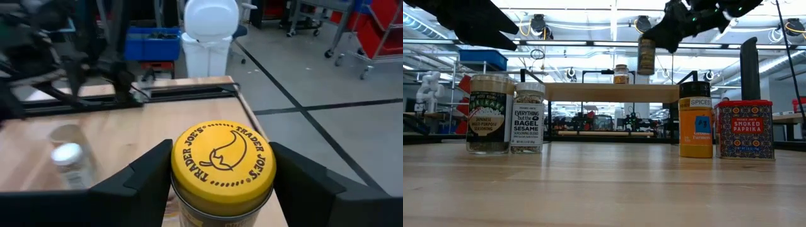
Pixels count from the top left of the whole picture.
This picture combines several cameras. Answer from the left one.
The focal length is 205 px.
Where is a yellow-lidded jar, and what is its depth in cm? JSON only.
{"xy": [223, 165], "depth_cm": 8.6}
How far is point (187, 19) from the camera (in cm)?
156.8
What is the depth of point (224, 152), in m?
0.091
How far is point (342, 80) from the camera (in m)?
2.395
